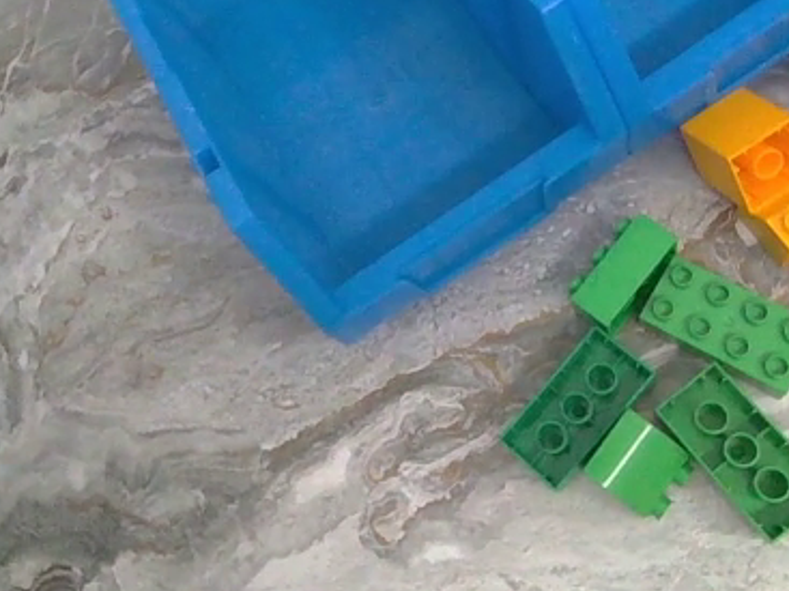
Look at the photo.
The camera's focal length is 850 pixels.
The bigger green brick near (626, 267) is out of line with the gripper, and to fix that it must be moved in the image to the left.
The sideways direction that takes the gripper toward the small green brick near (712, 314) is right.
